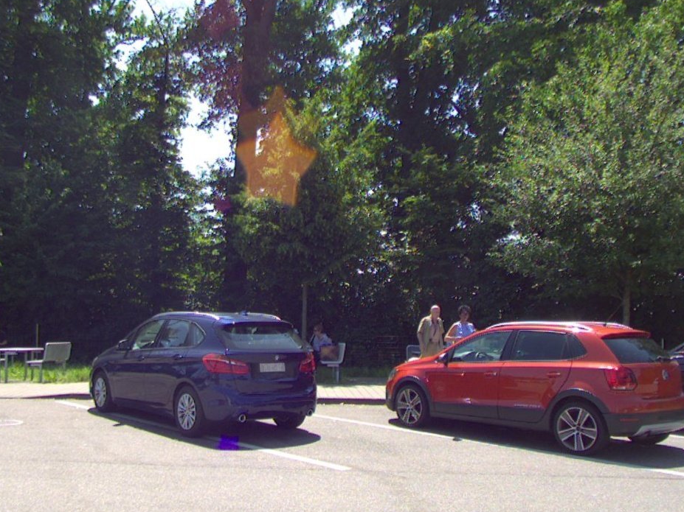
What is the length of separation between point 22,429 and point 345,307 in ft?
60.9

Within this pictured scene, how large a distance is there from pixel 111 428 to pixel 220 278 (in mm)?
18110

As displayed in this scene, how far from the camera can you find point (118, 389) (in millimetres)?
10406

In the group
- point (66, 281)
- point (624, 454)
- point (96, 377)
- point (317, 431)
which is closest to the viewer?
point (624, 454)

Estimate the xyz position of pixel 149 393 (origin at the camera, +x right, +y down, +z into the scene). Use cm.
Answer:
(-264, 182, 974)

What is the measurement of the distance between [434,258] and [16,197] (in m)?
14.7

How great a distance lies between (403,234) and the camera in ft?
105

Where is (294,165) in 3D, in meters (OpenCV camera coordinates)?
(-1.22, -2.16, 18.39)

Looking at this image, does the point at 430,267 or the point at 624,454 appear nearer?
the point at 624,454

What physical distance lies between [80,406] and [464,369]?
20.1ft

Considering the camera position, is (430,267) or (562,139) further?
(430,267)

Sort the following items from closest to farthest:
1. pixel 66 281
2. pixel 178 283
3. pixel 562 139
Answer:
pixel 562 139 → pixel 66 281 → pixel 178 283

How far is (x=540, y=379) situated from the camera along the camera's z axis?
916 centimetres

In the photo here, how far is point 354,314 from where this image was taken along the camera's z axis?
26537 millimetres

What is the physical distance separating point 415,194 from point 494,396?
19.2 metres

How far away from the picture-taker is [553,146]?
64.3 feet

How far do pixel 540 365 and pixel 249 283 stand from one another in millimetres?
16596

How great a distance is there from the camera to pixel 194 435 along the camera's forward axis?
351 inches

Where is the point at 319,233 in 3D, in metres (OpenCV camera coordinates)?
(-0.60, -0.55, 18.67)

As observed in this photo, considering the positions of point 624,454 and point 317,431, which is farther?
point 317,431

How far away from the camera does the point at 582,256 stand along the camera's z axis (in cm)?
1888

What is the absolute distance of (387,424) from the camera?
10.4 m

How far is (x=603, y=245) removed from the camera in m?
19.4
